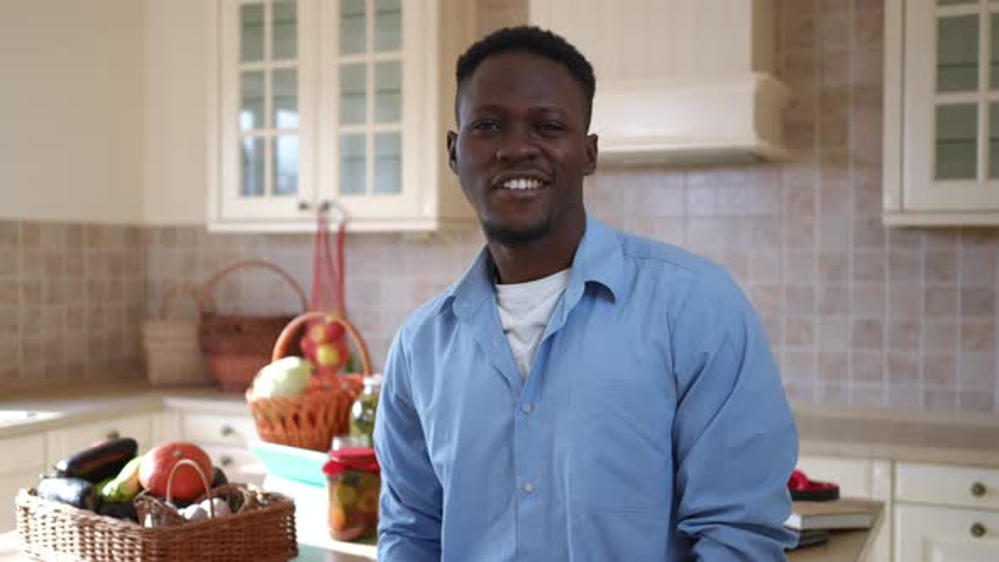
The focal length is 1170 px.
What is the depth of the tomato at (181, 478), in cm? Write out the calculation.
Opposite edges: (138, 474), (214, 474)
Real size ~ 11.2 cm
Size in the image = 214 - 138 = 76 px
Depth = focal length * real size / size in the image = 1170 * 11.2 / 76 = 172.4 cm
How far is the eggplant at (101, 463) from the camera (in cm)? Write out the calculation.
Opposite edges: (57, 476), (138, 444)
Real size ~ 13.5 cm
Size in the image = sqrt((138 - 57)**2 + (476 - 444)**2) = 87 px
Depth = focal length * real size / size in the image = 1170 * 13.5 / 87 = 181.6 cm
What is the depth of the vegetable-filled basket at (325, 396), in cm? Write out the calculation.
Opposite edges: (345, 317), (281, 444)
Real size ~ 27.6 cm
Size in the image = sqrt((345 - 281)**2 + (444 - 317)**2) = 142 px
Depth = focal length * real size / size in the image = 1170 * 27.6 / 142 = 227.4 cm
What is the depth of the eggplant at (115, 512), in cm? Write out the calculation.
Opposite edges: (97, 506), (137, 514)
Real size ~ 5.8 cm
Size in the image = sqrt((137 - 97)**2 + (514 - 506)**2) = 41 px
Depth = focal length * real size / size in the image = 1170 * 5.8 / 41 = 165.5 cm
